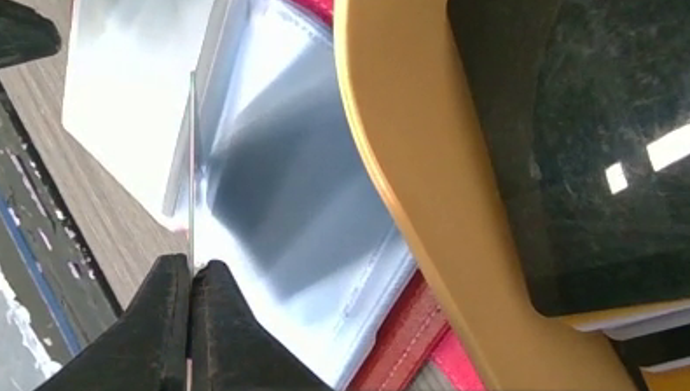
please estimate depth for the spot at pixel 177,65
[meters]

0.195

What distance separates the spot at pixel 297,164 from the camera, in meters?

0.186

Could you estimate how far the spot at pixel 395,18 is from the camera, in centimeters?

11.9

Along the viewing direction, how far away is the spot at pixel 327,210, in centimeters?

18.4

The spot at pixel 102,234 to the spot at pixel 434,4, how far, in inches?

8.4

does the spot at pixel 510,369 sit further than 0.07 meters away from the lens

Yes.

